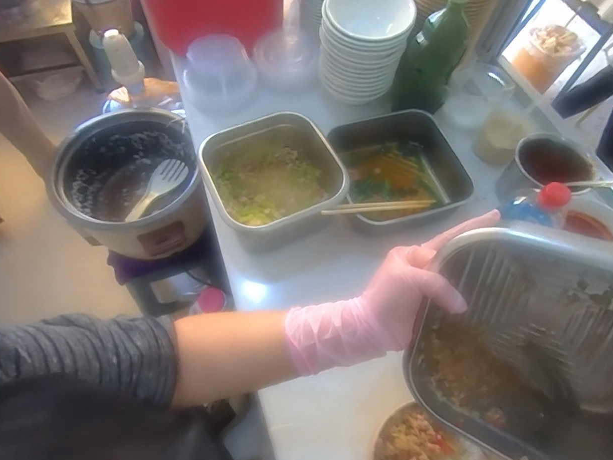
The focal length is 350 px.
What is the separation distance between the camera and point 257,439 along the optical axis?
1065mm

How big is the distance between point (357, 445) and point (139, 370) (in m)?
0.292

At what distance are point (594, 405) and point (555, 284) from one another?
0.119m

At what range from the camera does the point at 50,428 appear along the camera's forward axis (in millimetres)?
182

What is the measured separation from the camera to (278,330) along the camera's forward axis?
1.080 ft

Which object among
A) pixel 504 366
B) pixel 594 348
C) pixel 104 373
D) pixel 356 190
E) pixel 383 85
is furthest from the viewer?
pixel 383 85

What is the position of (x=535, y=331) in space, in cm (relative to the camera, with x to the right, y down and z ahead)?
(21.8, 9.7, 34.6)

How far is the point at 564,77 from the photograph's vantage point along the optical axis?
2.000m

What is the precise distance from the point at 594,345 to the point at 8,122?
5.248 ft

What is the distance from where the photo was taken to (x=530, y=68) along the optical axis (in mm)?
1780

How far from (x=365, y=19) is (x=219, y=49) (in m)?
0.257

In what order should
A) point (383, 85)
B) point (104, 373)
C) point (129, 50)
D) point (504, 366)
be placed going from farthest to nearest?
point (129, 50) → point (383, 85) → point (504, 366) → point (104, 373)

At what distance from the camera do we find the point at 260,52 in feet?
2.245

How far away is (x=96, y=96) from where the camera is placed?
185.8 cm

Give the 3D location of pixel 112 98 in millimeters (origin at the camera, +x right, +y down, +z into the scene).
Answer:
(-574, -390, 1004)

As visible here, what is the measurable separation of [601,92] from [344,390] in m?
1.817

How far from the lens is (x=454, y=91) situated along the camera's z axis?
70.4cm

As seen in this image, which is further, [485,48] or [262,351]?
[485,48]

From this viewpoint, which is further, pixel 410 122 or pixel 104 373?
pixel 410 122

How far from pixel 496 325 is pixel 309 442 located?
0.255 metres

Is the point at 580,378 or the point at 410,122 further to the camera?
the point at 410,122

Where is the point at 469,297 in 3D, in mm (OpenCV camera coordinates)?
(168, 69, 371)

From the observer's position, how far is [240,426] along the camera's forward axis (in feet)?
3.578
